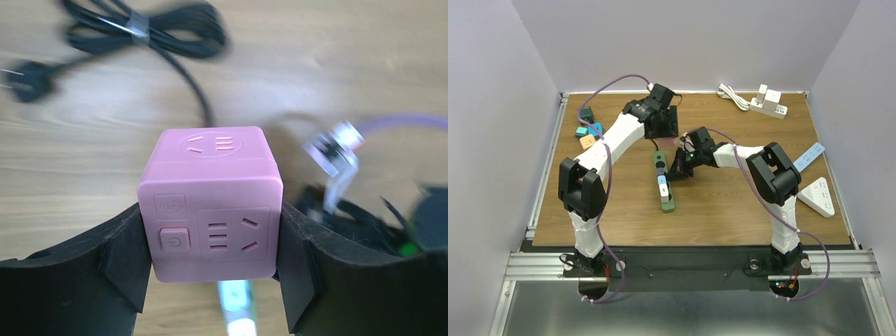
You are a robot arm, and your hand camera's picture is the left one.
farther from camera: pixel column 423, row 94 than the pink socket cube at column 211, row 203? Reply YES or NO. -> YES.
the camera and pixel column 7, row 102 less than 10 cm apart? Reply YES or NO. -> NO.
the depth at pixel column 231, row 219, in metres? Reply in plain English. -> The range from the camera to pixel column 231, row 219 is 0.114 m.
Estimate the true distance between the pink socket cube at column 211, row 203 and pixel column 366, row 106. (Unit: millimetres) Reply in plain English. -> A string stretched from the pink socket cube at column 211, row 203 to pixel column 366, row 106 would measure 326 mm.
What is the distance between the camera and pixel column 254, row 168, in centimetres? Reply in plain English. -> From where the picture was taken, pixel column 254, row 168 is about 11.2 cm away.
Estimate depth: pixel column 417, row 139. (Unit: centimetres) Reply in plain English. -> Relative to the camera, pixel column 417, row 139 sits at a depth of 38.3 cm.
